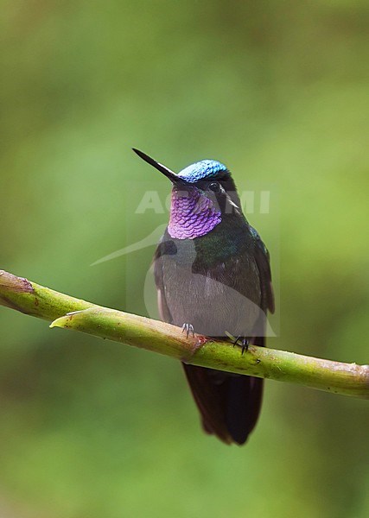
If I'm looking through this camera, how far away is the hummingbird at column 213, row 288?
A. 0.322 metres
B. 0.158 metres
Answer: A
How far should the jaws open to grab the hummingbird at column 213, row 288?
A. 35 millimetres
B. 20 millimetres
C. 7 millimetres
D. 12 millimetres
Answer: A
